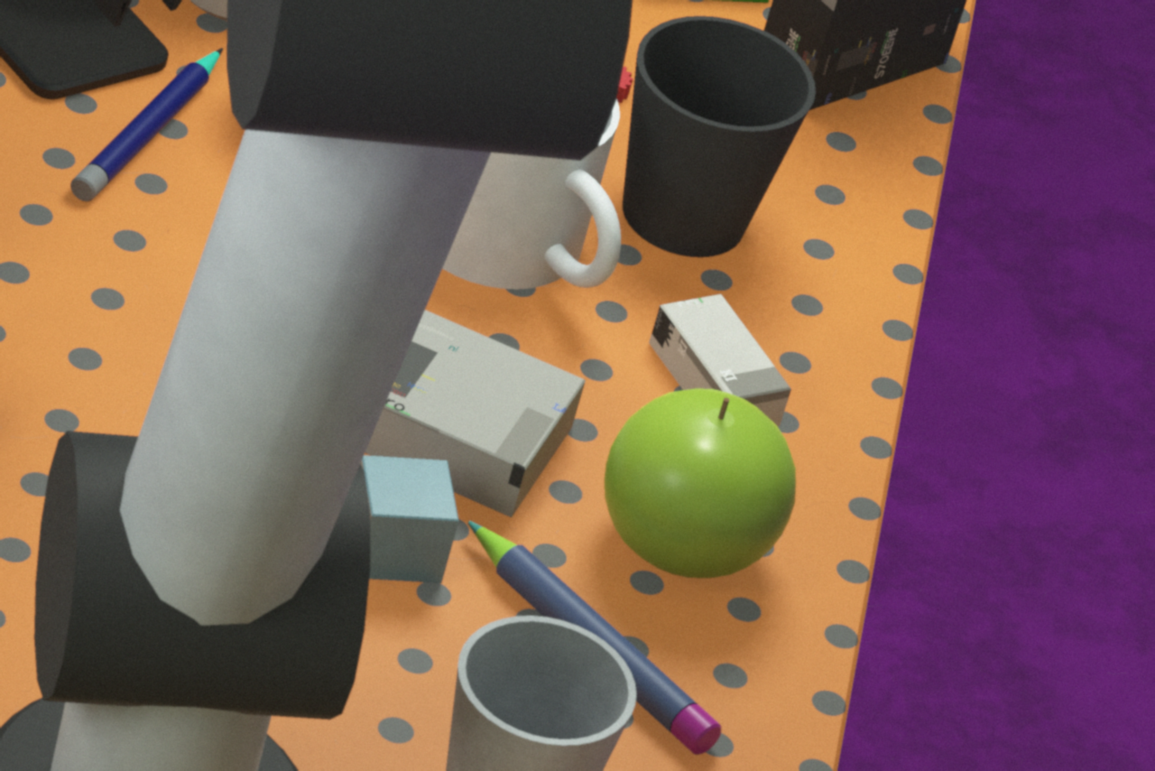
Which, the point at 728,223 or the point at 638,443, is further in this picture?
the point at 728,223

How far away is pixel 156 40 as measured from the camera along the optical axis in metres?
2.400

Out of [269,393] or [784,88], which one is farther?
[784,88]

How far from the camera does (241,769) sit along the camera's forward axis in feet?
6.440

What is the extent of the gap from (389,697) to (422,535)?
0.244 feet

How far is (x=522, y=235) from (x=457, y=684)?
350 mm

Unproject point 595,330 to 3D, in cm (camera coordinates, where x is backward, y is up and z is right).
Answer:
(-232.5, 2.4, 0.8)

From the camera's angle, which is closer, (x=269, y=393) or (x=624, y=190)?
(x=269, y=393)

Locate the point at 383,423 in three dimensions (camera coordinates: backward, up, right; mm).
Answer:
(-2217, -16, -81)

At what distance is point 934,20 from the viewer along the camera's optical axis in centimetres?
250.1

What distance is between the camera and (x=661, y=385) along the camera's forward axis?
90.83 inches

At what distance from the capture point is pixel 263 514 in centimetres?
181.9

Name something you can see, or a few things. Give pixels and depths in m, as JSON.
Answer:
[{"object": "marker", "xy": [580, 613], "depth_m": 2.162}, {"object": "block", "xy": [410, 517], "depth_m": 2.152}]

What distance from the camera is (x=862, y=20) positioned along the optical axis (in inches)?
96.85

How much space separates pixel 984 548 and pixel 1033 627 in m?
0.080

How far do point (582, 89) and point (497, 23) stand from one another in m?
0.035

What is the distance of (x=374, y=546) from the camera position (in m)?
2.160

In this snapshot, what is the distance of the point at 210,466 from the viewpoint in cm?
180.1
